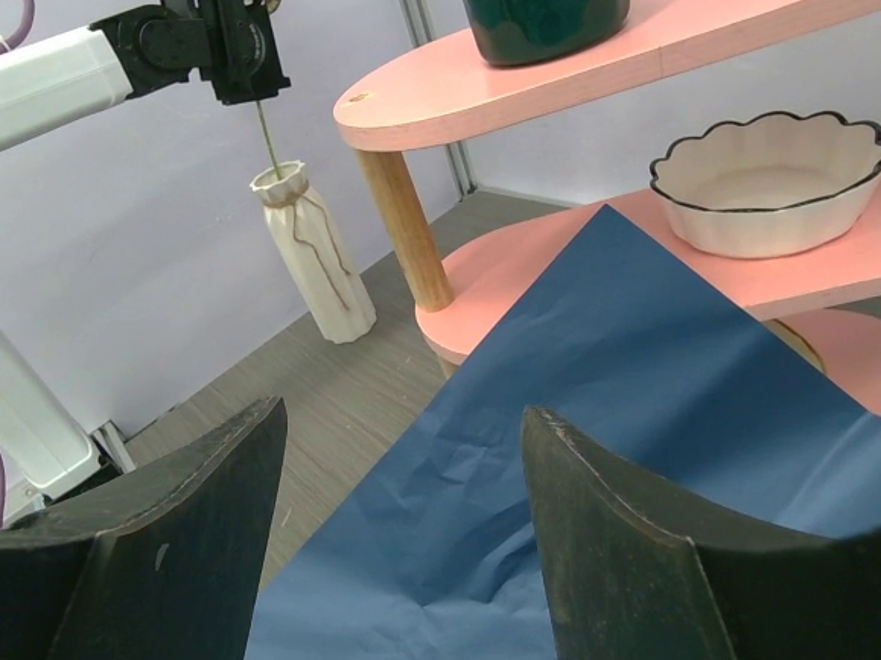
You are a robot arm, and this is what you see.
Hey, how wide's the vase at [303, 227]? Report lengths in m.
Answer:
About 0.074 metres, judging by the image.
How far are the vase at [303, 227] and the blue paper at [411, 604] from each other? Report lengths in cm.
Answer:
My estimate is 43.9 centimetres.
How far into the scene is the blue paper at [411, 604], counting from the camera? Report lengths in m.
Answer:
0.485 metres, roughly.
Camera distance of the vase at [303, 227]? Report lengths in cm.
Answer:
Roughly 71.2 centimetres from the viewpoint.
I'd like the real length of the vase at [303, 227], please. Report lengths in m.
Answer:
I make the vase at [303, 227] about 0.235 metres.
